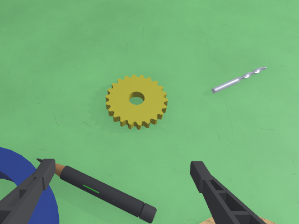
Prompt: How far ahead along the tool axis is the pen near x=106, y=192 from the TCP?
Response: 36mm

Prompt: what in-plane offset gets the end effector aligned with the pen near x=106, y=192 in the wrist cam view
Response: left by 11mm, down by 39mm

